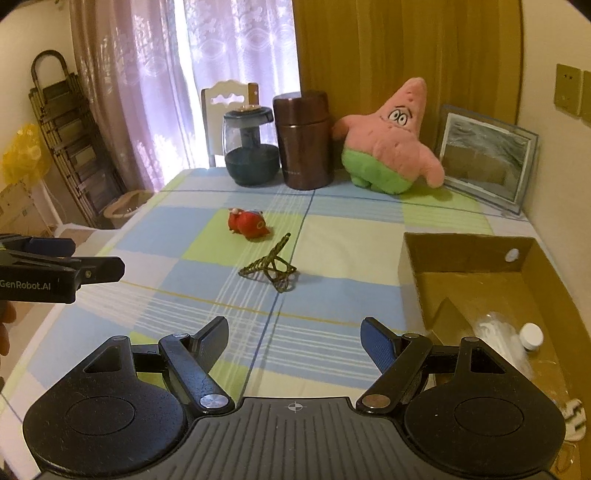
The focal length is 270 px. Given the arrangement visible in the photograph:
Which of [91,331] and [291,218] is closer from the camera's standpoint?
[91,331]

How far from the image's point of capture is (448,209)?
461mm

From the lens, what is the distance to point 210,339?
10.5 cm

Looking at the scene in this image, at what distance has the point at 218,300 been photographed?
1.144 ft

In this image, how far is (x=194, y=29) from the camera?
106.4 centimetres

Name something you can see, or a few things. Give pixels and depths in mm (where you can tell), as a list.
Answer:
- folded rack (70, 148): 1439 mm
- clear plastic bag (497, 332)
- little white-capped bottle (531, 336)
- open cardboard box (465, 255): 316 mm
- bronze wire ornament (272, 265)

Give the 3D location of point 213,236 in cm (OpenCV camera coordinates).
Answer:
(-13.9, -3.2, 45.8)

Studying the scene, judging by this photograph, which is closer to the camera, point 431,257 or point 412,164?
point 431,257

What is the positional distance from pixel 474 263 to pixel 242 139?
0.491 meters

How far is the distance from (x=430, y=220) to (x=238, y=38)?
1349 millimetres

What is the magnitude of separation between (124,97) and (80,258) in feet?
6.257

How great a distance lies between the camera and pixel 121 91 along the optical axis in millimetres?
1343

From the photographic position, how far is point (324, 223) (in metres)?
0.457

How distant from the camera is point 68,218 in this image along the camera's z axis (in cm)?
149.3

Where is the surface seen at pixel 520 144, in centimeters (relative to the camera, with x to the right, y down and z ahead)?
(43.7, -21.4, 36.9)

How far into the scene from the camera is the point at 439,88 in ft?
1.448

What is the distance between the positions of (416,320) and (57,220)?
7.101ft

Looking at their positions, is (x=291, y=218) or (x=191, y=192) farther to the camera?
(x=191, y=192)
